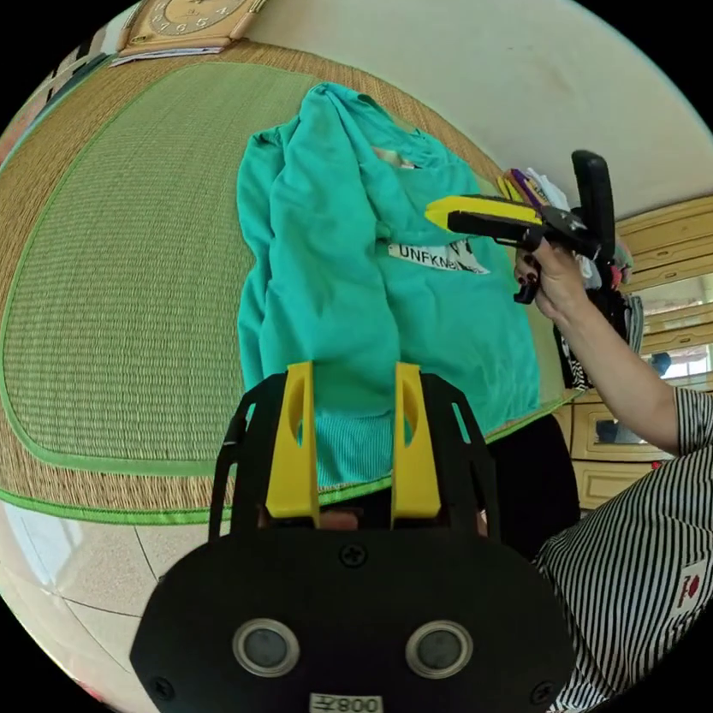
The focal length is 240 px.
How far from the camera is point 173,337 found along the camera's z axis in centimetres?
18.4

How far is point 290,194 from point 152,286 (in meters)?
0.192

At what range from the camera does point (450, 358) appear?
1.097ft

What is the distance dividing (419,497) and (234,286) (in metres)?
0.245

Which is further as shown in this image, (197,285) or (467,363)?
(467,363)

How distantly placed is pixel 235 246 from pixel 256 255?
0.030 metres

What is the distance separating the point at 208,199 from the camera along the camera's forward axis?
0.714 feet

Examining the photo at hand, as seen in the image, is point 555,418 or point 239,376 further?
point 555,418

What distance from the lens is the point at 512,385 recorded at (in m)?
0.413

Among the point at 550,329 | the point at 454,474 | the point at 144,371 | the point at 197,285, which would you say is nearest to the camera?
the point at 454,474

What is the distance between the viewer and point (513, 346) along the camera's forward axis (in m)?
0.456

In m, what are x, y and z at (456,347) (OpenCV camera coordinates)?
(0.153, -0.016, 0.349)

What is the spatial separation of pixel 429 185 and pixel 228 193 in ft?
1.335

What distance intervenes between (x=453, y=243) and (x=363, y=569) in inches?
19.81

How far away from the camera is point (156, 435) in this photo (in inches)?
6.30

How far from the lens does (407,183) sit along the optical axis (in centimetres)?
39.0

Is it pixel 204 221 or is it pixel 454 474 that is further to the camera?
pixel 204 221

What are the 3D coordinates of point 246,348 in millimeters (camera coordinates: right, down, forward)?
(-103, -8, 210)

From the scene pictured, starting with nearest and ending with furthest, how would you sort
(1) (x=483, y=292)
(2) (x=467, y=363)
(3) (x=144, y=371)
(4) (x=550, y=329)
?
(3) (x=144, y=371) < (2) (x=467, y=363) < (1) (x=483, y=292) < (4) (x=550, y=329)

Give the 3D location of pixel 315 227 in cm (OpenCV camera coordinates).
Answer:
(-4.8, -15.2, 25.8)

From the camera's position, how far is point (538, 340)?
57.6 centimetres

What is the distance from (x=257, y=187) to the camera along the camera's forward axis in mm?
249

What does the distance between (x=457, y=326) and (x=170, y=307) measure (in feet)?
1.254
